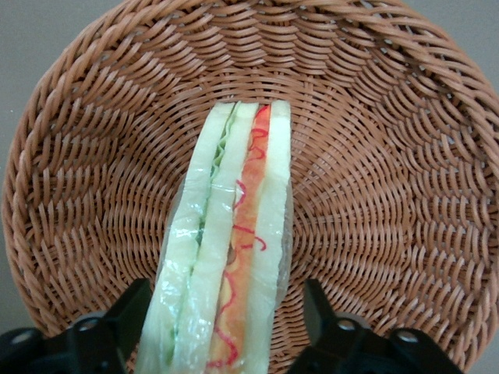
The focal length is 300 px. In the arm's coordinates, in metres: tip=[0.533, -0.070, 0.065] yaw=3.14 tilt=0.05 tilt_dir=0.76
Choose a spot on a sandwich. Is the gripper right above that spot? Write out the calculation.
Sandwich: pixel (226, 249)
Spot straight below the gripper: (229, 287)
Error right in the image ~ 0.003 m
Error up in the image ~ 0.035 m
Image right, in the arm's axes = (cos(yaw), sin(yaw)) = (cos(3.14), sin(3.14)) = (-1.000, 0.002)
Image up, in the arm's axes = (-sin(yaw), cos(yaw)) = (-0.002, -1.000)
Move = error right * image right + error up * image up = 0.003 * (-1.000, 0.002) + 0.035 * (-0.002, -1.000) = (-0.003, -0.035) m
New position = tip + move = (0.533, -0.070) + (-0.003, -0.035) = (0.530, -0.105) m
Length of the move = sqrt((-0.003)**2 + (-0.035)**2) = 0.035 m
Lined up (within 0.02 m)? 0.035 >= 0.02, so no
